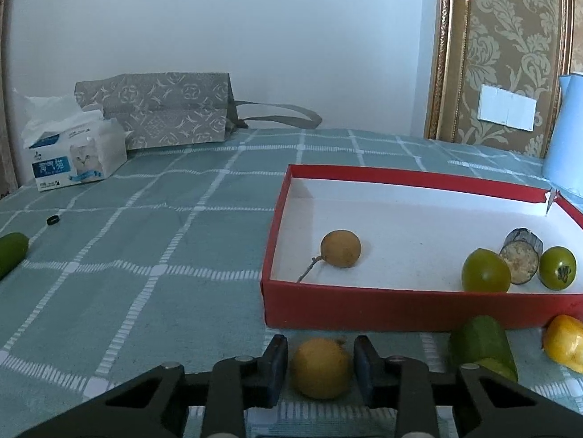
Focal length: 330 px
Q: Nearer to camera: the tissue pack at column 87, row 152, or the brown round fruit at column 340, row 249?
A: brown round fruit
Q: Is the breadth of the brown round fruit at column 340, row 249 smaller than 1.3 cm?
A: no
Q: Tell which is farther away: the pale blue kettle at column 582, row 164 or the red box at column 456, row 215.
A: pale blue kettle
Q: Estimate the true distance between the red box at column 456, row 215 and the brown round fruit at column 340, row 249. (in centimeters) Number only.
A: 16.0
